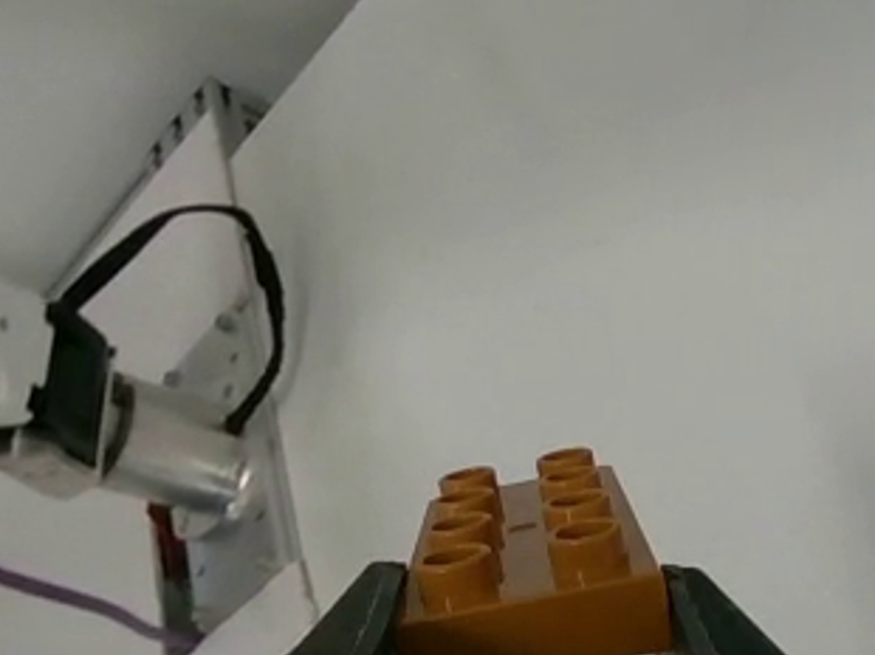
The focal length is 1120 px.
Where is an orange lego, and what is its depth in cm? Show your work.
Location: (532, 574)
Edges: (408, 589), (647, 545)
Apparent size = sqrt((647 - 408)^2 + (589 - 545)^2) = 243 px
Real size: about 3.0 cm
Depth = focal length * real size / apparent size = 1120 * 3.0 / 243 = 13.8 cm
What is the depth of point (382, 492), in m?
0.568
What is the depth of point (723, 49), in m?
0.488
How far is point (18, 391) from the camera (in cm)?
52.2
